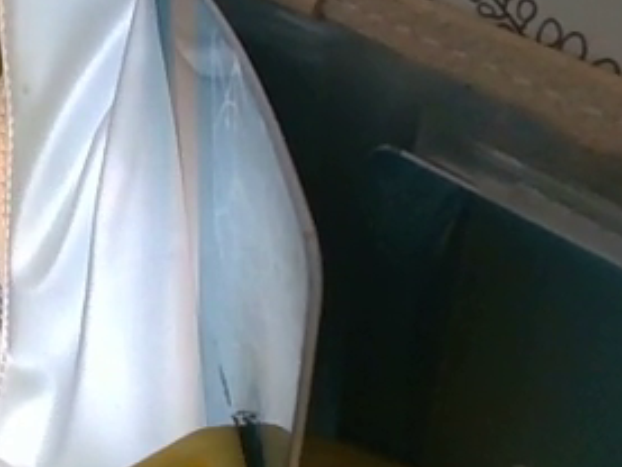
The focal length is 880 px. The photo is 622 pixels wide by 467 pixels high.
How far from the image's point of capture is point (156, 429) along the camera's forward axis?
4.95 inches

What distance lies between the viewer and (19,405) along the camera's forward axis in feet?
0.503

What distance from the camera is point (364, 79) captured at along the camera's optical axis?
0.266 feet

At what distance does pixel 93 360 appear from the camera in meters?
0.130

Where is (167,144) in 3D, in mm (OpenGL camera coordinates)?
(-17, 10, -102)

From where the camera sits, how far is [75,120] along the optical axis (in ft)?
0.368

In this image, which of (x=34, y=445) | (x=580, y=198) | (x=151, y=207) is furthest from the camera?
(x=34, y=445)

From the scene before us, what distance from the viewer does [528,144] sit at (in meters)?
0.073

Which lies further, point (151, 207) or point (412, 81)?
point (151, 207)

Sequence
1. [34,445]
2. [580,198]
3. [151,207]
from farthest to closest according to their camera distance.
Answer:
[34,445], [151,207], [580,198]

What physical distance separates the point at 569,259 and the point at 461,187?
0.035 ft

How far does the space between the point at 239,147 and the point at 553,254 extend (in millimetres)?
33

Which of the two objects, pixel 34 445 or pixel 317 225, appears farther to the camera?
pixel 34 445

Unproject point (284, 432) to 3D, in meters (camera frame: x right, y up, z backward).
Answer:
(-0.002, -0.017, -0.077)

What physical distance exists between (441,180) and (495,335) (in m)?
0.013

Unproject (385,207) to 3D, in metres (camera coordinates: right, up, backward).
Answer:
(0.007, 0.002, -0.080)

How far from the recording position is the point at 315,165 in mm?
87

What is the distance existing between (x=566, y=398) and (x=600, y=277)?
11 mm

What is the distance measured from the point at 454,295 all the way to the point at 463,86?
0.70 inches

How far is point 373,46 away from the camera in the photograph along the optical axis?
0.080 metres

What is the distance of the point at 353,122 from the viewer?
8.3 cm

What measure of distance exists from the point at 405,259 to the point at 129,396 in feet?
0.206

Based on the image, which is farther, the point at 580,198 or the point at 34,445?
the point at 34,445
